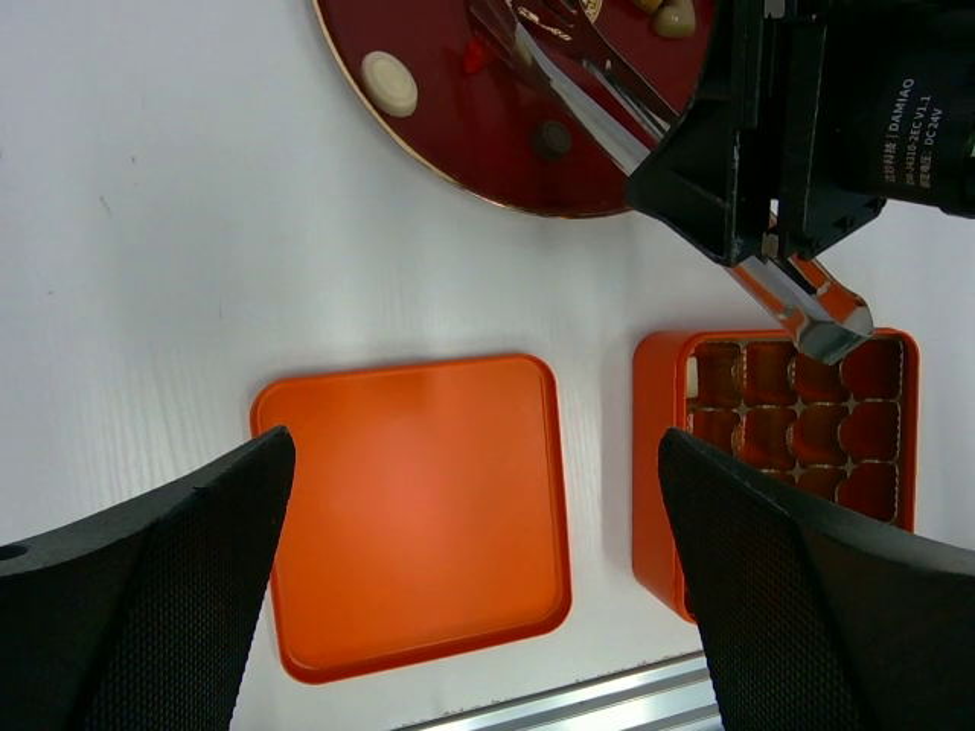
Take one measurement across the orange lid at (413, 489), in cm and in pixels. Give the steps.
Real span ≈ 18.6 cm
Edge pixels: (399, 369), (434, 657)
Span in the image = √((434 − 399)² + (657 − 369)²) = 290 px
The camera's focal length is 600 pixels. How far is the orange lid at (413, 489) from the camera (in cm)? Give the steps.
Depth = focal length × real span ÷ span in the image = 600 × 18.6 ÷ 290 = 38.5 cm
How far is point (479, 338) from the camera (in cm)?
37.7
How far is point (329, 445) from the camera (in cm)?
35.6
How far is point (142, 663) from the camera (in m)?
0.083
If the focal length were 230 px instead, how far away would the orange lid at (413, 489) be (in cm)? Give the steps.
Depth = focal length × real span ÷ span in the image = 230 × 18.6 ÷ 290 = 14.8 cm
